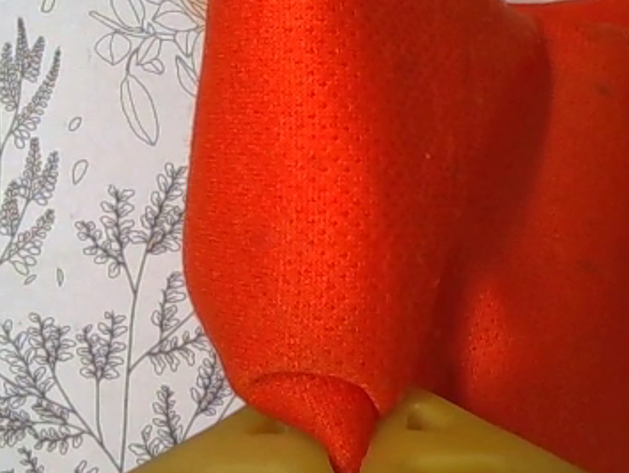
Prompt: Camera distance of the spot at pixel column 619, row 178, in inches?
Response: 7.0 in.

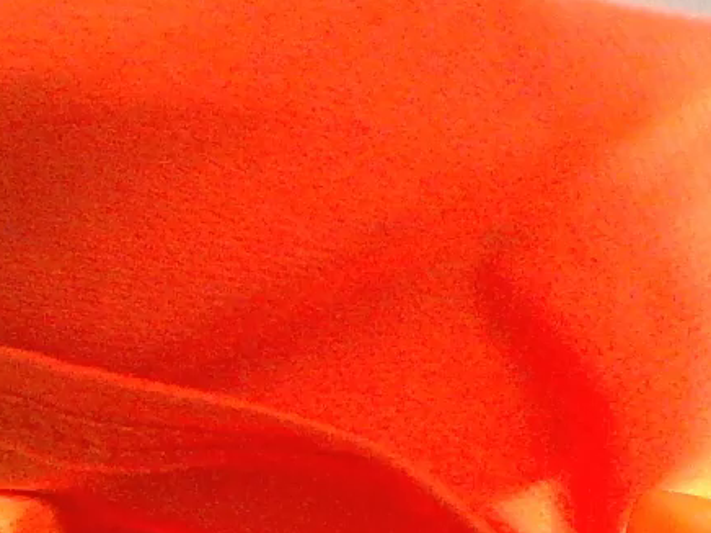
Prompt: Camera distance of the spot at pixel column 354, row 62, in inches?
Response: 3.7 in.

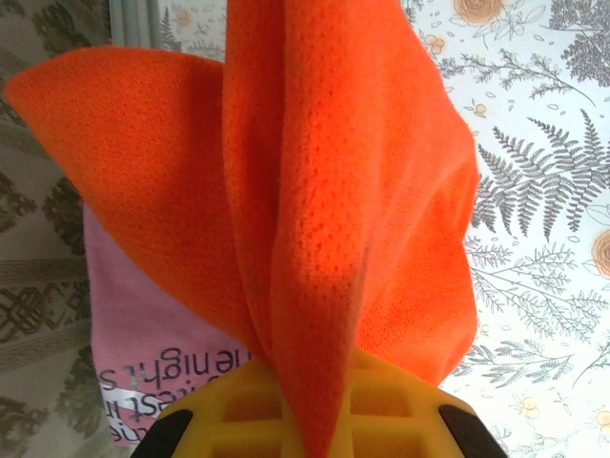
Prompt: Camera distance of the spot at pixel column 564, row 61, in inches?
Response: 12.0 in.

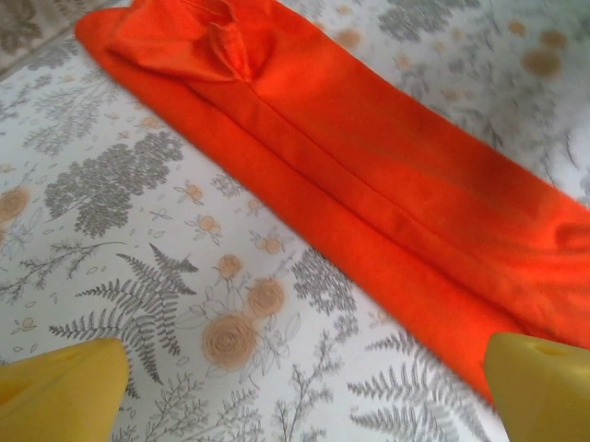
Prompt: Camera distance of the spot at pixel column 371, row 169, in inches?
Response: 11.7 in.

